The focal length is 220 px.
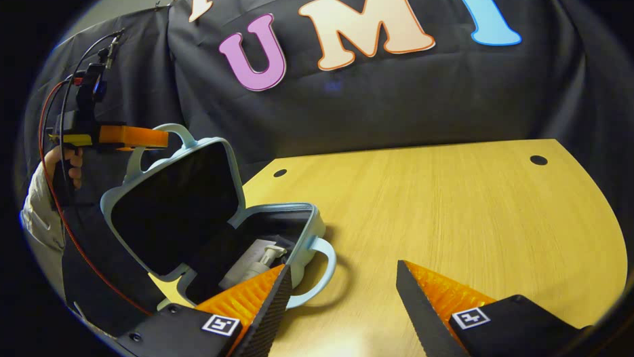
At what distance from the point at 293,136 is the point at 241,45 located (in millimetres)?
485

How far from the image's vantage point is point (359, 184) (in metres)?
0.580

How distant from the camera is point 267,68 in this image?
705 mm

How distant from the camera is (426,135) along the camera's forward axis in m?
0.644

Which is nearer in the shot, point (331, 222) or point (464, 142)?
point (331, 222)

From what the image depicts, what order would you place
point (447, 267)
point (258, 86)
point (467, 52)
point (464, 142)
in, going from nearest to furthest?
point (447, 267), point (467, 52), point (464, 142), point (258, 86)

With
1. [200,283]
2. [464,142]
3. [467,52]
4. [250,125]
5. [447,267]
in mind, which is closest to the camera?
[447,267]

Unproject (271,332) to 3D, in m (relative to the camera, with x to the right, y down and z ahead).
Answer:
(-0.027, 0.090, 0.085)

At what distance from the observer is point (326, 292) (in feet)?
1.023

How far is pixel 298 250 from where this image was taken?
0.341 metres

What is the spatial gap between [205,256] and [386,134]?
66.2 centimetres

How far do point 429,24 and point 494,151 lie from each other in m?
0.493

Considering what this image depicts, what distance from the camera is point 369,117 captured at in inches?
26.96

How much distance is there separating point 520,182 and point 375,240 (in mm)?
387

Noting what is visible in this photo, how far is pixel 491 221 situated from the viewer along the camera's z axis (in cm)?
30.6

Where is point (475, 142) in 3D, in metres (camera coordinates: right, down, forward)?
(0.525, -0.137, 0.579)

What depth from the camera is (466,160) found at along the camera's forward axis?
0.510m

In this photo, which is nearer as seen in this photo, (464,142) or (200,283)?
(200,283)

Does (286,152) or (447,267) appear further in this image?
(286,152)

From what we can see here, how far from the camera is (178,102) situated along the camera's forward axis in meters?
0.900

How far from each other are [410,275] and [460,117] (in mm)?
662

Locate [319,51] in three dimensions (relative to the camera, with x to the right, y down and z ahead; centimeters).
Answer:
(-0.3, -47.1, 60.9)

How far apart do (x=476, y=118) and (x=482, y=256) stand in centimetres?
52.0
